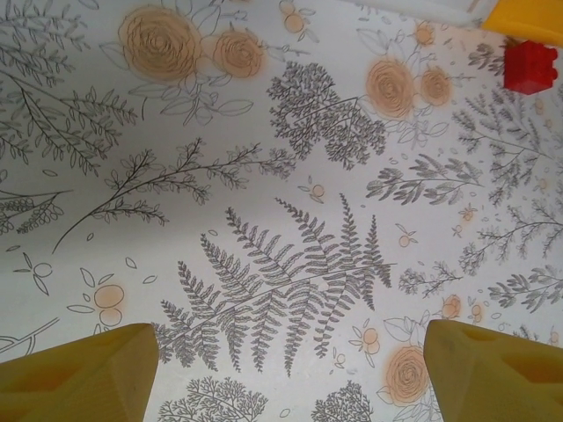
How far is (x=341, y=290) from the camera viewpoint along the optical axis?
0.699 feet

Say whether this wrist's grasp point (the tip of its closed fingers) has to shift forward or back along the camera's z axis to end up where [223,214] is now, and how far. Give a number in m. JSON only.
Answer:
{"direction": "forward", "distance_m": 0.092}

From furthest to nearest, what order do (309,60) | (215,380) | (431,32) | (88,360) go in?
(431,32) > (309,60) > (215,380) > (88,360)

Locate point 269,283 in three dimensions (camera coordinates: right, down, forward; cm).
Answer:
(-0.8, 4.1, 19.5)

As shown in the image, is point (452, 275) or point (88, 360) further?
point (452, 275)

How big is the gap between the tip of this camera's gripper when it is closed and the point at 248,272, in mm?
99

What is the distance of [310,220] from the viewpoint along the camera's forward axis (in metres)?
0.206

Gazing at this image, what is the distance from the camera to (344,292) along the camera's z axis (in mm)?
214

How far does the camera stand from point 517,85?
272 millimetres

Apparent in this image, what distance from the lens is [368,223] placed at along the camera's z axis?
0.222 meters

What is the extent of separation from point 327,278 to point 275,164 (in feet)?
0.248

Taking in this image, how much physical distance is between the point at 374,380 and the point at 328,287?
0.233 feet

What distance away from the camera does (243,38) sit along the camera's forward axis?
193 mm

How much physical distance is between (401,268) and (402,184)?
0.057 m

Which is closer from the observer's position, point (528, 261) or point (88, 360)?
point (88, 360)

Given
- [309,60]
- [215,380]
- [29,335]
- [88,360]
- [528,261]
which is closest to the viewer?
[88,360]

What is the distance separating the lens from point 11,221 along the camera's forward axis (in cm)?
15.0

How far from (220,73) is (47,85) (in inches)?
3.25

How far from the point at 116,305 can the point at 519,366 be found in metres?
0.161

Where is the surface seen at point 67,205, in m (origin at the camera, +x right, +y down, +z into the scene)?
(-0.101, -0.003, 0.158)

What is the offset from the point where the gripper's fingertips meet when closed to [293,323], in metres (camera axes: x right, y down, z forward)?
(0.003, 0.031, 0.106)

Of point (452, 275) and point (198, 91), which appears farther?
point (452, 275)

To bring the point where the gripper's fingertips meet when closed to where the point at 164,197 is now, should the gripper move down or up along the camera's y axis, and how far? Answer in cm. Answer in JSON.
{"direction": "up", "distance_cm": 4.2}

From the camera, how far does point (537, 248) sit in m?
0.288

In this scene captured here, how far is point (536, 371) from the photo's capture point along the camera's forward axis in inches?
2.78

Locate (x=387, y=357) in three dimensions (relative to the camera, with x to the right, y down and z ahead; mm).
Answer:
(68, 96, 225)

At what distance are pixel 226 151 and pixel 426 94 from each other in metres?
0.154
